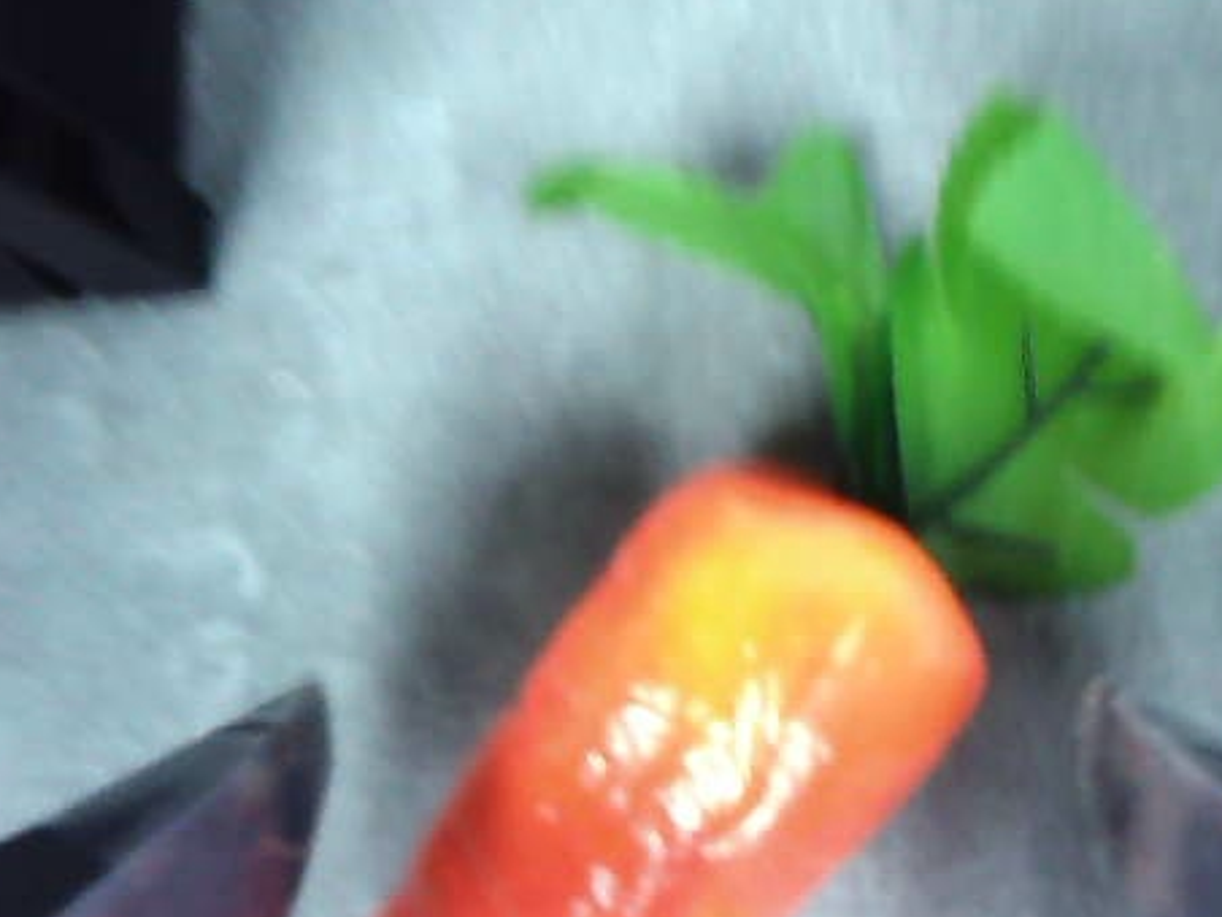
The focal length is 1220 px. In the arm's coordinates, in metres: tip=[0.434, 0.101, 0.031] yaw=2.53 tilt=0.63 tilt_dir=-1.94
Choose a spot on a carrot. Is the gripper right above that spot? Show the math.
Carrot: pixel (642, 826)
Where the gripper would land: (712, 715)
Gap right in the image ≈ -0.003 m
Gap up in the image ≈ -0.011 m
Image right, in the arm's axes = (cos(yaw), sin(yaw)) = (cos(2.53), sin(2.53)) = (-0.819, 0.574)
Image up, in the arm's axes = (-sin(yaw), cos(yaw)) = (-0.574, -0.819)
Move = gap right * image right + gap up * image up = -0.003 * (-0.819, 0.574) + (-0.011) * (-0.574, -0.819) = (0.009, 0.007) m
Goal = tip + move = (0.434, 0.101) + (0.009, 0.007) = (0.443, 0.108) m
Length of the move = sqrt(0.009^2 + 0.007^2) = 0.011 m
Lined up (within 0.02 m)? 0.011 < 0.02, so yes
